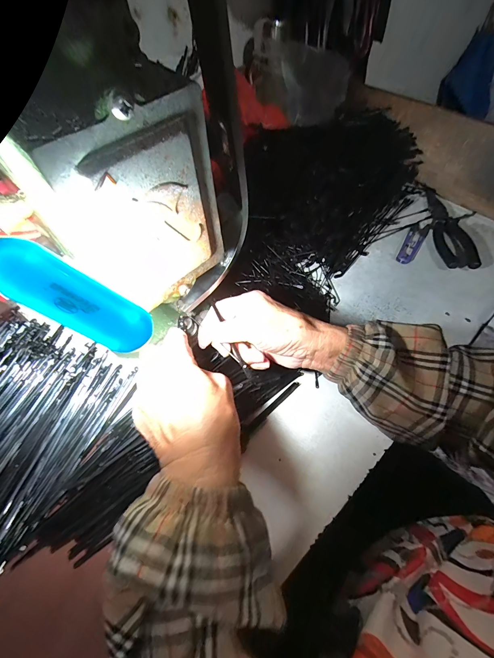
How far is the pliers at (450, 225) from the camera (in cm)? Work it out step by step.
Edge pixels: (427, 187), (461, 268)
Real span across the line of sight ≈ 13.8 cm
Apparent span = √((461 - 427)² + (268 - 187)²) = 88 px
Focal length ≈ 290 px
Depth = focal length × real span / apparent span = 290 × 13.8 / 88 = 45.5 cm
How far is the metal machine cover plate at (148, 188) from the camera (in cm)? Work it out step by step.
Edge pixels: (110, 115), (182, 296)
Real span across the line of sight ≈ 11.9 cm
Apparent span = √((182 - 110)² + (296 - 115)²) = 195 px
Depth = focal length × real span / apparent span = 290 × 11.9 / 195 = 17.7 cm
